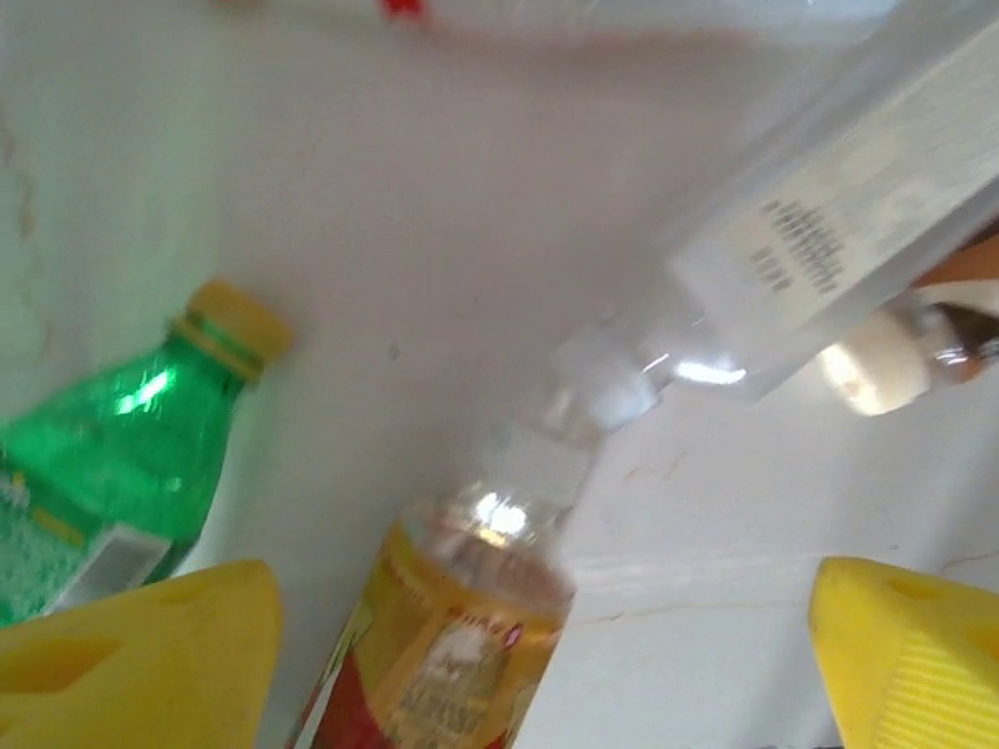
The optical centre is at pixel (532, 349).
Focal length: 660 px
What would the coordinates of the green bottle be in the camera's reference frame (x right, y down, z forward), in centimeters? (-10.5, 2.9, 16.2)
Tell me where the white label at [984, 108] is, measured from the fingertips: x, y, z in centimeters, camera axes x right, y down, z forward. (11.6, -9.7, 7.4)
